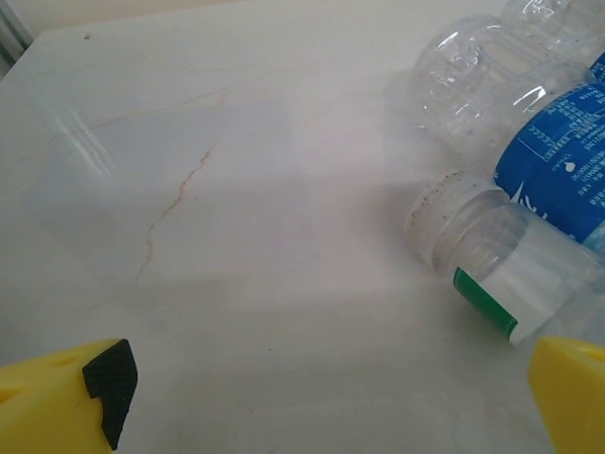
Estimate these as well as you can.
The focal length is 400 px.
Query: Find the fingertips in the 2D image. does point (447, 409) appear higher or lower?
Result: Lower
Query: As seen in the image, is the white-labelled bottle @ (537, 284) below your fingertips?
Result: No
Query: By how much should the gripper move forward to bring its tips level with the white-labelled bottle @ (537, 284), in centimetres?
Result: 4cm
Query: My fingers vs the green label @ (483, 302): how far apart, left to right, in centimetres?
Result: Right: 5cm
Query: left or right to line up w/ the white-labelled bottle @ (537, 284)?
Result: Right
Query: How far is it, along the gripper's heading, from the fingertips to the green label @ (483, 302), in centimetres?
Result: 4cm
